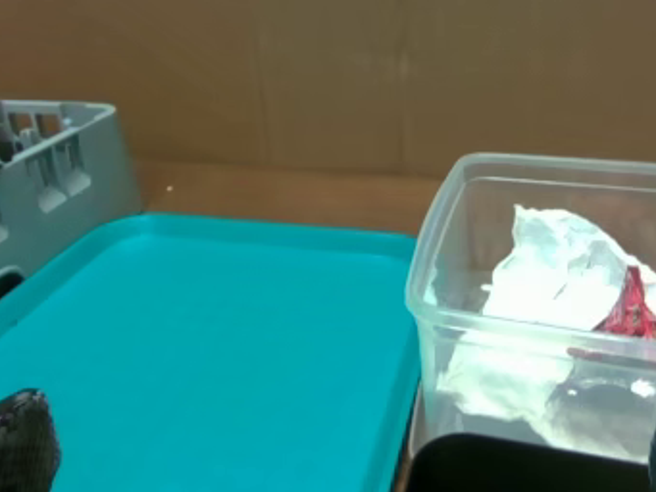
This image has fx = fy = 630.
Measured along the approach axis, the fingertips are short of the teal tray located at (208, 335) by 27.0 cm.
In the photo, the teal tray located at (208, 335) is found to the left of the gripper.
